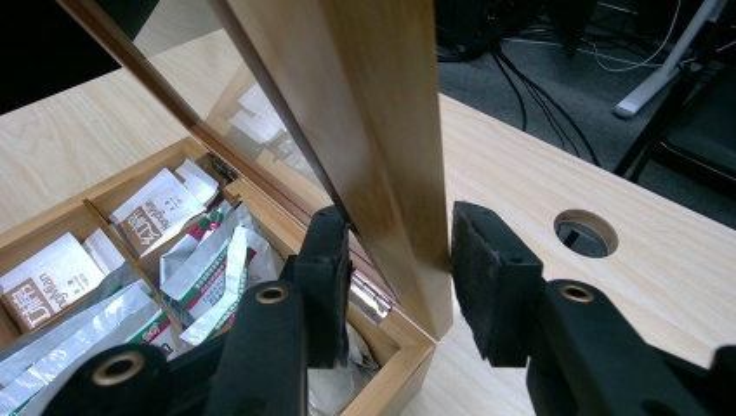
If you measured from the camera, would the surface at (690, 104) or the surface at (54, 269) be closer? the surface at (54, 269)
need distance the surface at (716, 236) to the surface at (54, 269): about 0.484 m
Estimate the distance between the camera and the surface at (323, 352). about 0.076 m
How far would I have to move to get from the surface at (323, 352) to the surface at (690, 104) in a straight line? about 0.992 m
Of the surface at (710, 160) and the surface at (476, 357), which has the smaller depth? the surface at (476, 357)
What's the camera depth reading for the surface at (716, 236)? about 0.307 m
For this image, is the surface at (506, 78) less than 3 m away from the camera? yep
